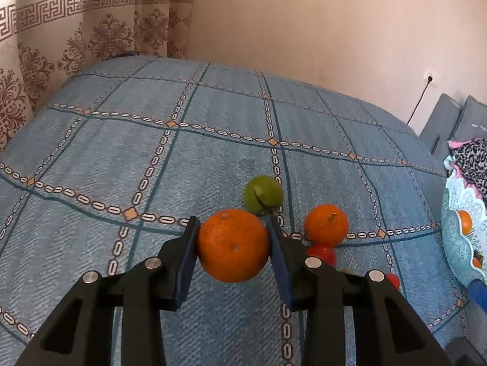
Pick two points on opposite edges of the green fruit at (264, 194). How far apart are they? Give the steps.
Physical span ≈ 3.5 cm
Edge pixels: (242, 199), (283, 190)
Span in the image = √((283 - 242)² + (199 - 190)²) = 42 px
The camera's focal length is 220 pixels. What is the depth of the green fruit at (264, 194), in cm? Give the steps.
Distance from the camera = focal length · physical span / span in the image = 220 · 3.5 / 42 = 18.3 cm
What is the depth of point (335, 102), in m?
0.43
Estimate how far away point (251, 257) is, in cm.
9.7
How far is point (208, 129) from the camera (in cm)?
25.8
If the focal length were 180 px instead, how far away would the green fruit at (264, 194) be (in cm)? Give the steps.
Distance from the camera = focal length · physical span / span in the image = 180 · 3.5 / 42 = 15.0 cm
